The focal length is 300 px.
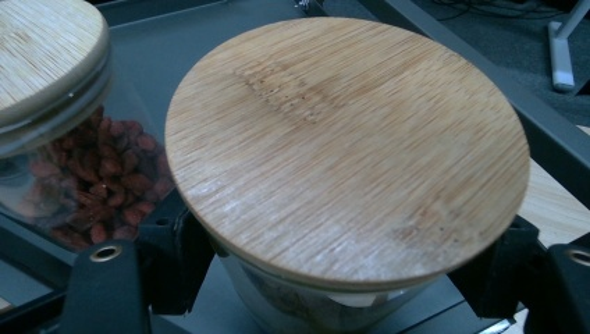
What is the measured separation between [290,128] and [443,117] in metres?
0.033

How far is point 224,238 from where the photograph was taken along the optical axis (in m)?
0.050

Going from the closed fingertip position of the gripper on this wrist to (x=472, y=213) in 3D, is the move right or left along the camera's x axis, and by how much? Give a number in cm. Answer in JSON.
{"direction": "right", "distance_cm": 2.3}

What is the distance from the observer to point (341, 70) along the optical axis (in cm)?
7.3

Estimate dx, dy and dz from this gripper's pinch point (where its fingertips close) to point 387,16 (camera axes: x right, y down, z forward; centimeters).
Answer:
(4.1, -8.7, 4.8)

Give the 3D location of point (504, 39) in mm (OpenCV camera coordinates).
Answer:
(995, -603, 1422)

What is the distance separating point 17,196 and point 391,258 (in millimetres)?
112

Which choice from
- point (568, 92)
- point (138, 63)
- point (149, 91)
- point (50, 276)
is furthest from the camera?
point (568, 92)

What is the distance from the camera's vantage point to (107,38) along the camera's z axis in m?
0.092

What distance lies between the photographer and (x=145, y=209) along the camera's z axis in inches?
5.01

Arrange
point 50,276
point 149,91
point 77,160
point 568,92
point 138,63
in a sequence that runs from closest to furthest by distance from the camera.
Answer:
point 77,160, point 50,276, point 149,91, point 138,63, point 568,92

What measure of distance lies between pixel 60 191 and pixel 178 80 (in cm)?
13.3

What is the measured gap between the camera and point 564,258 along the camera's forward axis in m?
0.060

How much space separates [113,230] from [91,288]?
79 mm

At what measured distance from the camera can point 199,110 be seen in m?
0.065

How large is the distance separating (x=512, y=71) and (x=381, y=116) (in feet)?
5.197

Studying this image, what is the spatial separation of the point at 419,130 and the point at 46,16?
118 mm

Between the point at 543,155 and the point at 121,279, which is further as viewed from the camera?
the point at 543,155

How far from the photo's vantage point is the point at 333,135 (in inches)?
2.44

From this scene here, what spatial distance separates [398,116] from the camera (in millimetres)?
65

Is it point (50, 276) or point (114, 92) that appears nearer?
point (114, 92)

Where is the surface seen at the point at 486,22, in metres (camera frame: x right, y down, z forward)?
(0.962, -0.721, 1.504)

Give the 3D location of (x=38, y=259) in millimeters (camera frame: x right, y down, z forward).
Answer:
(-112, 41, 132)

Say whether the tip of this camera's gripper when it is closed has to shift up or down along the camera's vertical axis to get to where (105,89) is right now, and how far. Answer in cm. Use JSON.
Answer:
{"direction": "up", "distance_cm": 3.0}

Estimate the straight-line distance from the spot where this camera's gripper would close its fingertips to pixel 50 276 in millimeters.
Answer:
114

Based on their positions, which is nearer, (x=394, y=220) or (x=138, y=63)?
(x=394, y=220)

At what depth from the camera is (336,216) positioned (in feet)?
0.171
